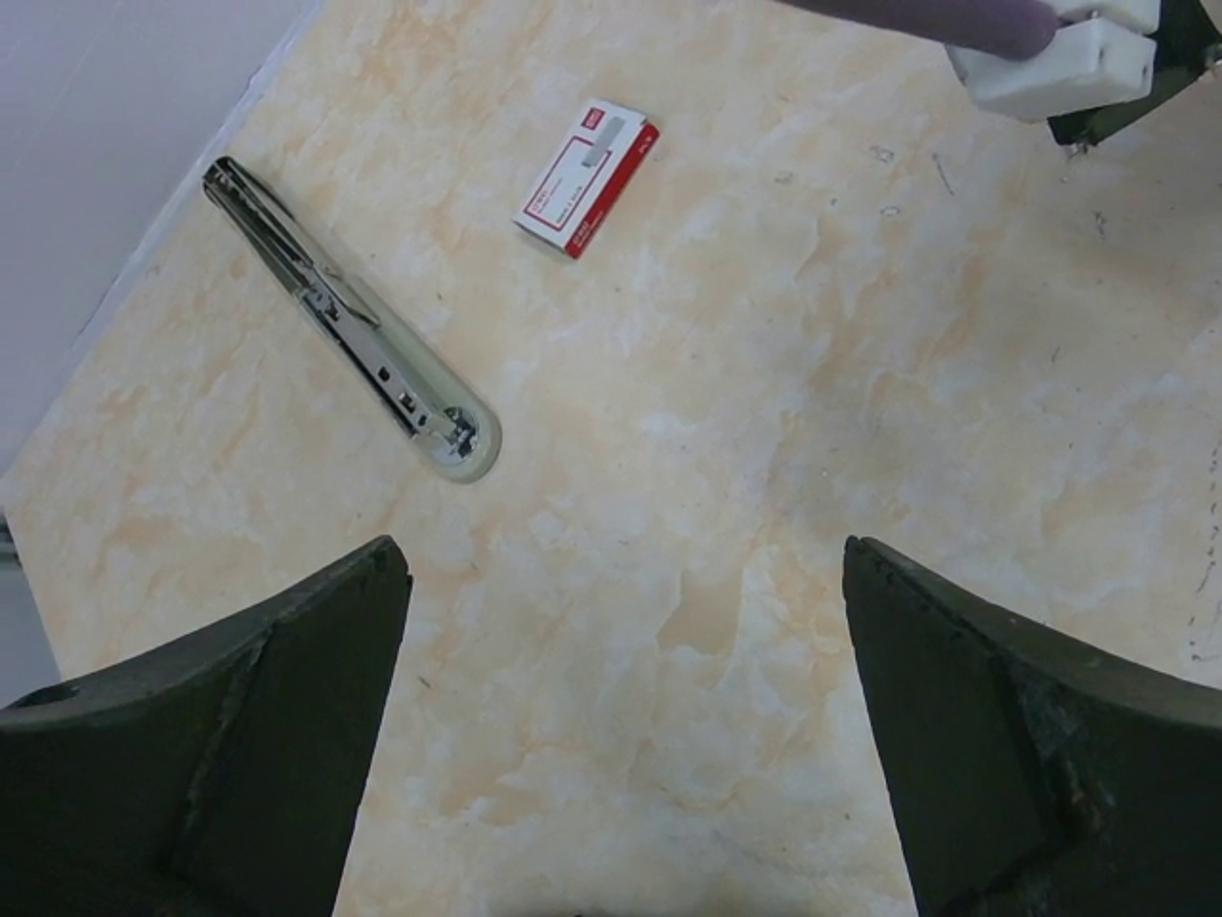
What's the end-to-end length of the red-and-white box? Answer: About 6.8 cm, I think.
